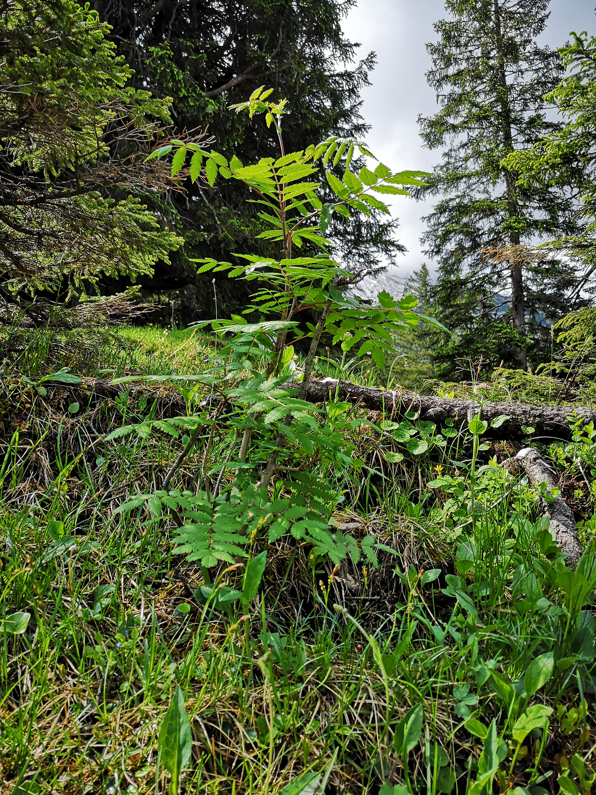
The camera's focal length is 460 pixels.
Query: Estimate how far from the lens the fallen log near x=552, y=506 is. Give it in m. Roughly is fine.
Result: ~1.5 m
